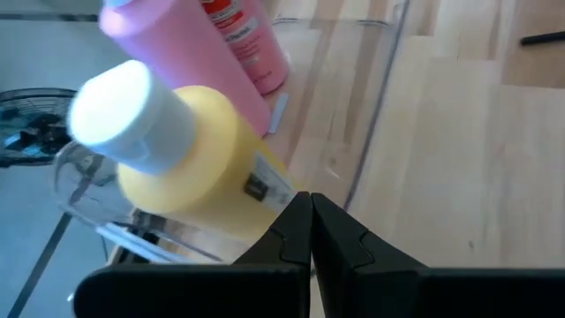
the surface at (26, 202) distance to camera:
155.3 cm
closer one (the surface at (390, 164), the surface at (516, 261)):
the surface at (516, 261)
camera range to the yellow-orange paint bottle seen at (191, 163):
9.1 cm
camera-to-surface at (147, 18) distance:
13.4 cm
